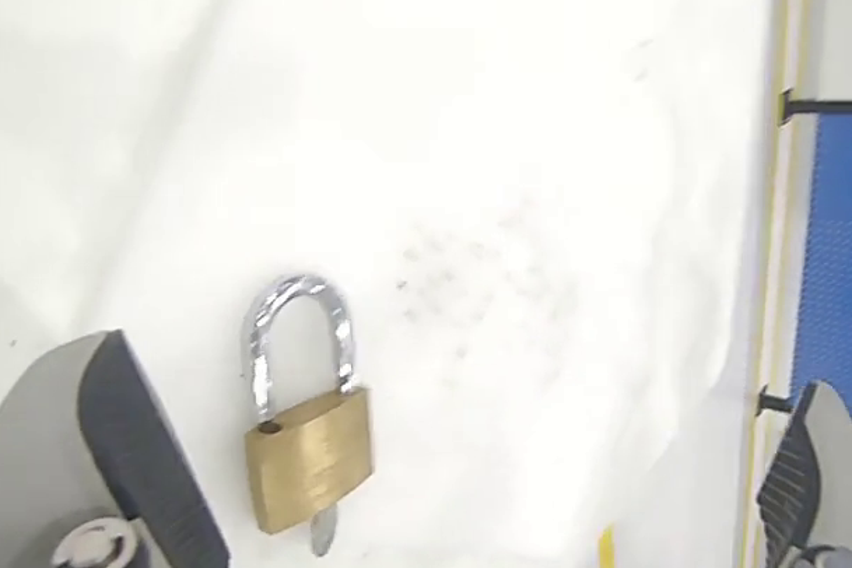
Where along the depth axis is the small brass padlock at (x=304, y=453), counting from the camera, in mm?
209 mm
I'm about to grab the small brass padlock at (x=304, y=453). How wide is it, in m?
0.037 m
